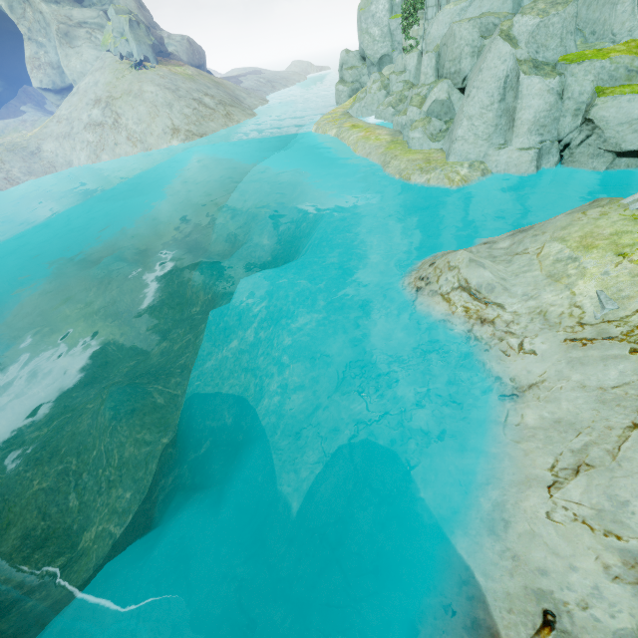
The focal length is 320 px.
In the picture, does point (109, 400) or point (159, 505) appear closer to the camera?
point (159, 505)

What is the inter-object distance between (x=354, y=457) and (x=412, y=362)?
2268mm

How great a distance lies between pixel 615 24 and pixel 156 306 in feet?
81.4

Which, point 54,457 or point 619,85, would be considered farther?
point 54,457

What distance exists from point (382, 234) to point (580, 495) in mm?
8878

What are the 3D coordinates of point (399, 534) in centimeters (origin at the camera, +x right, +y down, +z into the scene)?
(115, 309, 456)

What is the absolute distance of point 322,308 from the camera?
8625 mm

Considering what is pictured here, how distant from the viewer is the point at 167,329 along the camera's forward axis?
2042cm

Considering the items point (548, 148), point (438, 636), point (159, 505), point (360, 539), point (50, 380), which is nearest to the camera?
point (438, 636)

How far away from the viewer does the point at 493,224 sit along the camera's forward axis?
10.7 metres

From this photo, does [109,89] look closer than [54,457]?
No

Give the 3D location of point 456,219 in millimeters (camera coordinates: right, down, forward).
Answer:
(4740, -3430, 11031)

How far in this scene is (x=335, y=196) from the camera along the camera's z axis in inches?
602

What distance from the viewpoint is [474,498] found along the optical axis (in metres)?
4.48

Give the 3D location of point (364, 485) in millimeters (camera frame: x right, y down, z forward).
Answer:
(759, 2795, 5340)

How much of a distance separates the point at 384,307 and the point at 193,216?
940 inches

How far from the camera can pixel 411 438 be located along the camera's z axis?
5.39m

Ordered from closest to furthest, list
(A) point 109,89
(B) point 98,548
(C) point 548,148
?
1. (B) point 98,548
2. (C) point 548,148
3. (A) point 109,89

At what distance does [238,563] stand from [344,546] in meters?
1.83

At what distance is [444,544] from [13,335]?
25453mm

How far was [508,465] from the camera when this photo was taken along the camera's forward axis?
4.58 metres

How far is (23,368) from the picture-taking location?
59.7 ft

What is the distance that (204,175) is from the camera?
29766 mm
